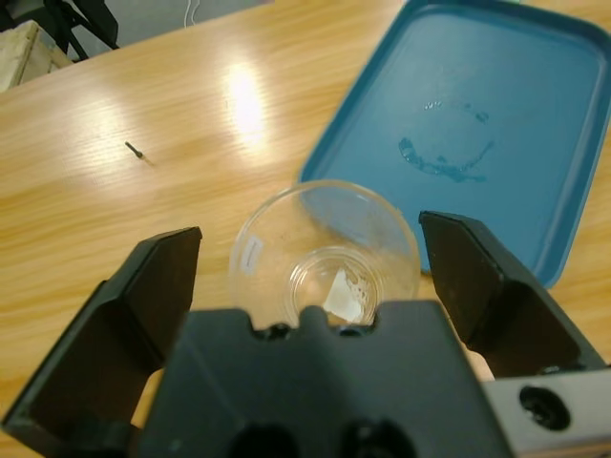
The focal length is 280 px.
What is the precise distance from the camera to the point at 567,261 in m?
0.168

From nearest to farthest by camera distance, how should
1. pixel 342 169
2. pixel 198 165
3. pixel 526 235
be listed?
pixel 526 235 → pixel 342 169 → pixel 198 165

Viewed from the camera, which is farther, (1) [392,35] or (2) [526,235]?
(1) [392,35]

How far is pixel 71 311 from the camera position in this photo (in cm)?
21.2

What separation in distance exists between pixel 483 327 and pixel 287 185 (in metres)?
0.166

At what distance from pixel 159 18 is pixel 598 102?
2202 mm

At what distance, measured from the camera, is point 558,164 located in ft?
0.608

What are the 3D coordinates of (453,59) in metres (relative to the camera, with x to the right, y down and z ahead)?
(0.114, -0.151, 0.226)

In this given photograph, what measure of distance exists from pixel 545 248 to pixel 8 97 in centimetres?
54.8

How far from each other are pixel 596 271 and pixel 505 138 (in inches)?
4.01

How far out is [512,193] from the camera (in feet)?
0.606

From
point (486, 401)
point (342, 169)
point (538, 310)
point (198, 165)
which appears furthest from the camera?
point (198, 165)

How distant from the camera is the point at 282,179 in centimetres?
21.8

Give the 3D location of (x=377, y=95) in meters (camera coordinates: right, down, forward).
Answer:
(0.053, -0.122, 0.228)

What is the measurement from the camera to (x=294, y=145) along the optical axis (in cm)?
22.6

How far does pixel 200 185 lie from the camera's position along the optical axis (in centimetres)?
22.9

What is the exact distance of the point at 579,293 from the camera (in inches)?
6.37

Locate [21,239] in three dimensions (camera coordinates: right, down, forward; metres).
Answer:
(-0.255, -0.007, 0.243)

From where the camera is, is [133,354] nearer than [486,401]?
No

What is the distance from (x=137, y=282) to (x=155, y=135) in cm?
23.0

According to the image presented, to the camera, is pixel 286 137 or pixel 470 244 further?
pixel 286 137

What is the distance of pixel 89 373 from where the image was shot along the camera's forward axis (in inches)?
2.51

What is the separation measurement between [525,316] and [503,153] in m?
0.168
